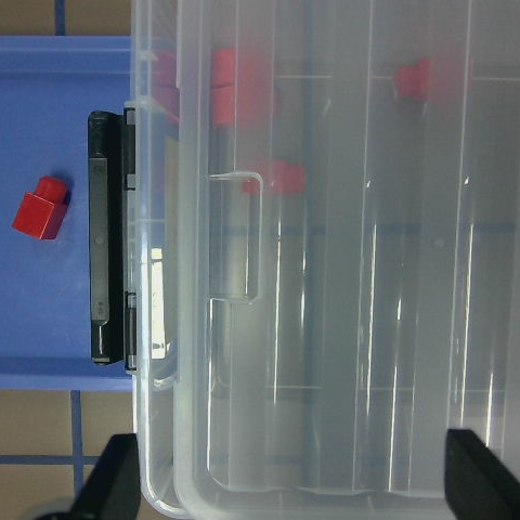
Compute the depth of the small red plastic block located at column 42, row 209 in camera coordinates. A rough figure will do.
It's roughly 46 cm from the lens.
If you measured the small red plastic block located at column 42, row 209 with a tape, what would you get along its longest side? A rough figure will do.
Roughly 6 cm at its longest.
